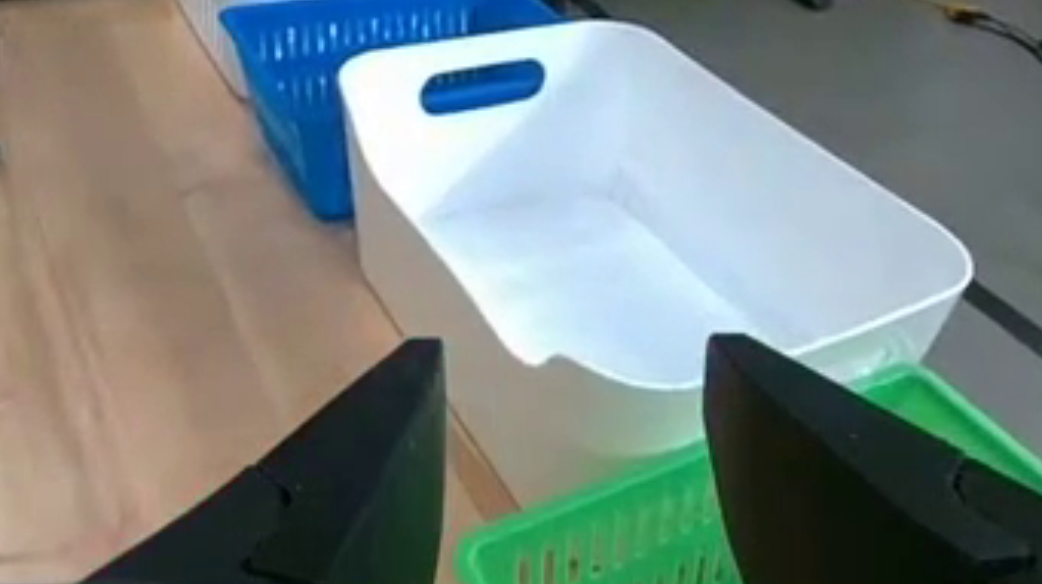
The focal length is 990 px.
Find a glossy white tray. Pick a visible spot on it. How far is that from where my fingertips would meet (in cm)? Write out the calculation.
Where the fingertips would meet: pixel (592, 371), depth ~ 10.9 cm
Glossy white tray: pixel (658, 249), depth ~ 41.7 cm
Forward = object depth - fingertip depth = 41.7 - 10.9 = 30.8 cm
Right of the fingertips ~ 5.8 cm
Down from the fingertips ~ 0.1 cm
Total distance = sqrt(forward**2 + right**2 + down**2) = sqrt(30.8**2 + 5.8**2 + 0.1**2) = 31.3 cm
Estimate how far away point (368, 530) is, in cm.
6.7
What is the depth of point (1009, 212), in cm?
216.6
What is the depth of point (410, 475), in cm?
8.0
